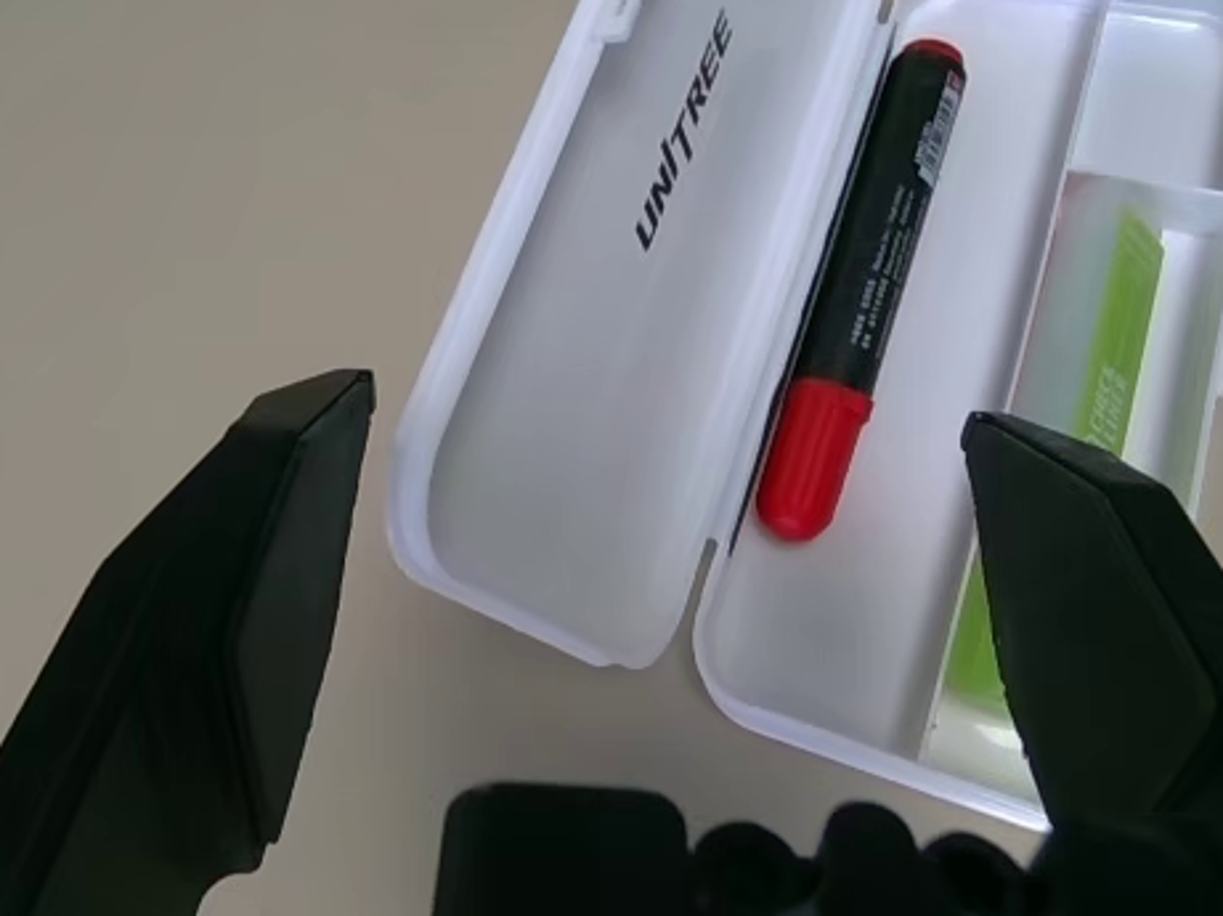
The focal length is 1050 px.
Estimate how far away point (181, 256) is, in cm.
29.3
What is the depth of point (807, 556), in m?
0.22
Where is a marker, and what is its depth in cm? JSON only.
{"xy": [860, 296], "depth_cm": 23.0}
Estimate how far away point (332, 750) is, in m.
0.23
